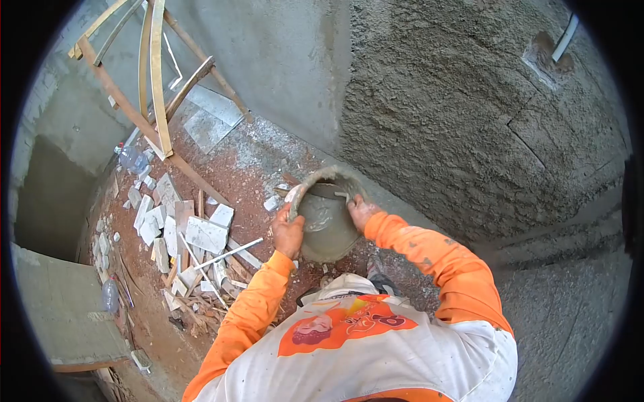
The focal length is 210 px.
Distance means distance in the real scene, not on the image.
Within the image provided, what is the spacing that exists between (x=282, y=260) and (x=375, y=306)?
20.3 centimetres

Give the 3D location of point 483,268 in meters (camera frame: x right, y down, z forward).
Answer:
(0.277, 0.108, 0.268)

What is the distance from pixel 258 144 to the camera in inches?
66.61

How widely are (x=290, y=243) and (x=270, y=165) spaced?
1.337m

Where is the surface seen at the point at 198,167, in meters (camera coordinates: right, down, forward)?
(-1.221, -0.379, 1.699)

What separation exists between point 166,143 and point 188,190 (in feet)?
2.800

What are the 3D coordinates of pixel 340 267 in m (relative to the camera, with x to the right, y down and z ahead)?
(0.102, 0.404, 1.322)

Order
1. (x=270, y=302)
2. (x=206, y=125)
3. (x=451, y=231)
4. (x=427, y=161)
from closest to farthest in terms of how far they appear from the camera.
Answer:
(x=270, y=302), (x=427, y=161), (x=451, y=231), (x=206, y=125)

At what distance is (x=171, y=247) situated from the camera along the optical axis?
1.361 meters

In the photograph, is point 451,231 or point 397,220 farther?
point 451,231

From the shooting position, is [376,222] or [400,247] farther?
[376,222]

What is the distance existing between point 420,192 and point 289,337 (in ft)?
3.750

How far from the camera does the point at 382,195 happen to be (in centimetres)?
141.9

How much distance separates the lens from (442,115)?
608mm

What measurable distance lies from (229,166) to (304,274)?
1137 mm

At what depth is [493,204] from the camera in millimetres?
729

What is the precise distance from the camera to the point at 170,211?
1.488 metres

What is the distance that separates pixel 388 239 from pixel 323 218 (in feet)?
0.961

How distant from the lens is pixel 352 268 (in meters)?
1.331

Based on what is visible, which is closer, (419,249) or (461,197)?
(419,249)

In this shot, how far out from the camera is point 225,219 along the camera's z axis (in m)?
1.358

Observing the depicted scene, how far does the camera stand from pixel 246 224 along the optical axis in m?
1.470

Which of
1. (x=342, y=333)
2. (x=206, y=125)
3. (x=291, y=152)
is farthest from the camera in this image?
(x=206, y=125)
